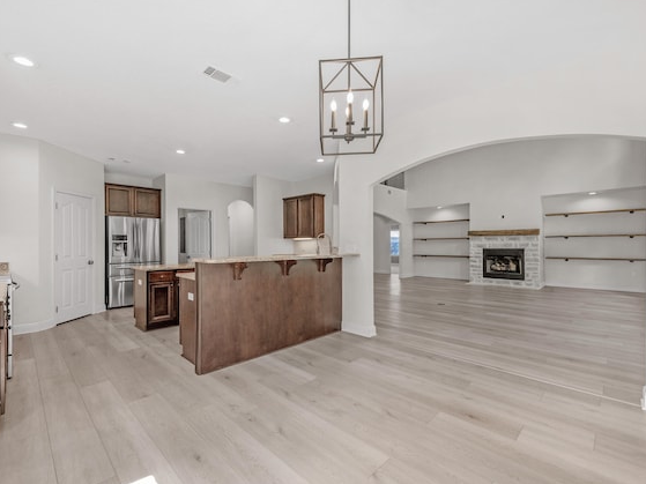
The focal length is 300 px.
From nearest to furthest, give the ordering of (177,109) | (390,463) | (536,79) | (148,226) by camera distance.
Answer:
(390,463) < (536,79) < (177,109) < (148,226)

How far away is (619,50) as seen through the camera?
251cm

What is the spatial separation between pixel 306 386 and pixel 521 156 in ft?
29.3

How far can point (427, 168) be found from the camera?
10.4 metres

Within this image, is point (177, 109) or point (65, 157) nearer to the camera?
point (177, 109)

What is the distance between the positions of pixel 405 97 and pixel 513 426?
307 cm

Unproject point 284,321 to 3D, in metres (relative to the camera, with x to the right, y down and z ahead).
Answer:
(-0.47, 0.96, 3.63)

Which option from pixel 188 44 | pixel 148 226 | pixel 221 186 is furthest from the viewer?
pixel 221 186

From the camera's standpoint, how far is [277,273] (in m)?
3.58

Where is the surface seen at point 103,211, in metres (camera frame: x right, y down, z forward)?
(-4.08, -0.56, 5.41)

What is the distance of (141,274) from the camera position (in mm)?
4413

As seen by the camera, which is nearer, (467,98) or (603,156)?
(467,98)

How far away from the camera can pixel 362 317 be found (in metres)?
4.18

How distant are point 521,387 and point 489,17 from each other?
9.51 feet

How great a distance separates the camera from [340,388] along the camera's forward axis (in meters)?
2.62

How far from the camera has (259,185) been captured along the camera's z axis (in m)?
6.73

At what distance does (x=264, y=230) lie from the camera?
687cm

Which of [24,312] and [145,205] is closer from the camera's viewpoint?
[24,312]

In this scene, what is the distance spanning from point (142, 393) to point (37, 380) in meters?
1.13

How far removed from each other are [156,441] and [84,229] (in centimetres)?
465

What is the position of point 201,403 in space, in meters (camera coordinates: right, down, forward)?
(-0.96, 1.27, 2.33)

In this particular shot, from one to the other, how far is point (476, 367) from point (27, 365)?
15.0 feet

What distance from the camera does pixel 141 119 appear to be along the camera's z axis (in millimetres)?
3643
